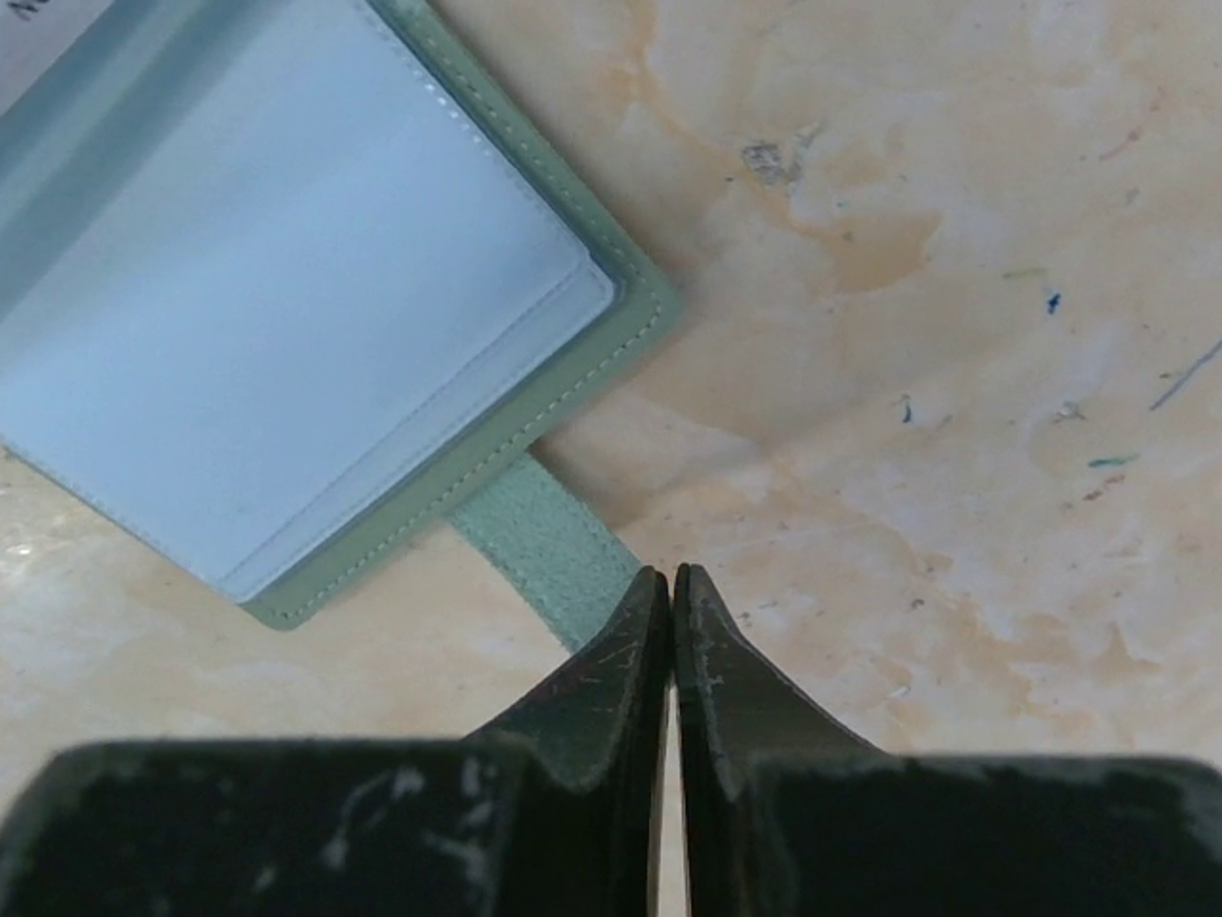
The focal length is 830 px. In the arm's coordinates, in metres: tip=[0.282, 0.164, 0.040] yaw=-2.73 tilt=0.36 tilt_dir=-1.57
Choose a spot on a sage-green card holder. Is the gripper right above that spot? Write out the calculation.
Sage-green card holder: at (270, 285)
Going straight down, the gripper lands at: (657, 501)
Offset right in the picture ≈ -0.063 m
Offset up in the picture ≈ 0.051 m
Picture right, in the arm's axes = (cos(yaw), sin(yaw)) = (cos(-2.73), sin(-2.73)) = (-0.916, -0.400)
Picture up, in the arm's axes = (-sin(yaw), cos(yaw)) = (0.400, -0.916)
Move = offset right × picture right + offset up × picture up = -0.063 × (-0.916, -0.400) + 0.051 × (0.400, -0.916) = (0.078, -0.022) m
New position = tip + move = (0.282, 0.164) + (0.078, -0.022) = (0.360, 0.142) m
Distance to move = √(0.078² + (-0.022)²) = 0.081 m
Lined up (within 0.02 m)? 0.081 ≥ 0.02, so no
